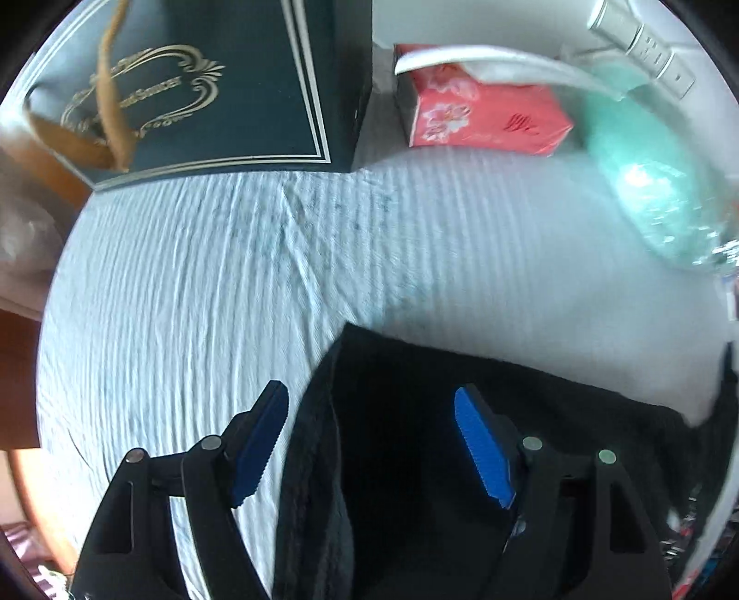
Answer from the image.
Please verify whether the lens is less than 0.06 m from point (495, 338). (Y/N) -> N
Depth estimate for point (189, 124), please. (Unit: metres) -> around 0.113 m
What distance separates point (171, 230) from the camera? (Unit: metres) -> around 0.152 m
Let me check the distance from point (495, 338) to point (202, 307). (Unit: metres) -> around 0.159 m
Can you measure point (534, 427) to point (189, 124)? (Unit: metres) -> around 0.258 m
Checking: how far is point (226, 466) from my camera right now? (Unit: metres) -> around 0.062 m
